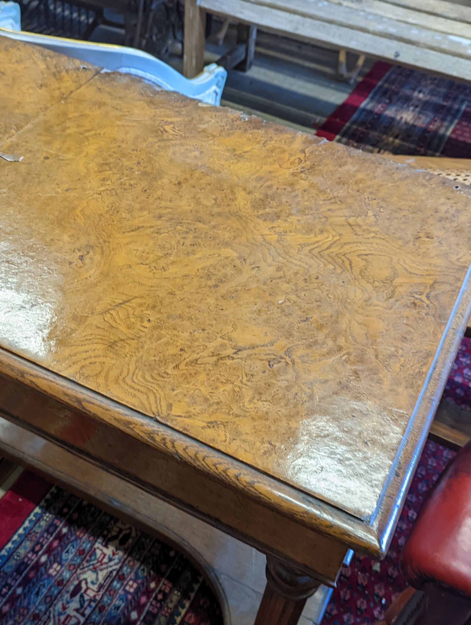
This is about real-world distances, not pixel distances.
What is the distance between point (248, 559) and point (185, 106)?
91 centimetres

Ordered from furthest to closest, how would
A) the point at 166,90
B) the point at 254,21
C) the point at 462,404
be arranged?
the point at 254,21
the point at 462,404
the point at 166,90

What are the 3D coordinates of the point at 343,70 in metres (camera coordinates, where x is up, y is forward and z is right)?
(1.17, 2.94, 0.52)

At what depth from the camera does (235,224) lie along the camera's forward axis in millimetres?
887

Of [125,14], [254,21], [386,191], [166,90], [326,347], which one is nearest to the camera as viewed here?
[326,347]

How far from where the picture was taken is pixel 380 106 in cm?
282

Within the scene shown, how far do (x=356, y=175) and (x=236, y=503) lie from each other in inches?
22.9

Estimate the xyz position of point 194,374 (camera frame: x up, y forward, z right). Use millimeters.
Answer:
(-72, 685, -48)

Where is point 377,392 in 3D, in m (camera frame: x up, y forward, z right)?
(-0.09, 0.69, 0.16)

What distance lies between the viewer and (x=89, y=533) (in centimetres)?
133

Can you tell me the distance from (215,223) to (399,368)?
35cm

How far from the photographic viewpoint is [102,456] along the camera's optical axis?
77 cm

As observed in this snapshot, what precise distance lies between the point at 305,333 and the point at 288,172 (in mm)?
359

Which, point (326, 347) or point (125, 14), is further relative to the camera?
point (125, 14)

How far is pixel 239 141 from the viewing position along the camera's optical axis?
3.43ft

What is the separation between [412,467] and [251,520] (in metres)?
0.19

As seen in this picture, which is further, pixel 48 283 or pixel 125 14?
pixel 125 14

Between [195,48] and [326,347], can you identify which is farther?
[195,48]

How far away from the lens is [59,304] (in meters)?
0.75

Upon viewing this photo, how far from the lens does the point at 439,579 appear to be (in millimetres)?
653

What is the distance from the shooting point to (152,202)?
911 millimetres

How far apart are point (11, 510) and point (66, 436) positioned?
2.34ft

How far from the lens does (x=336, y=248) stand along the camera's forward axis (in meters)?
0.86
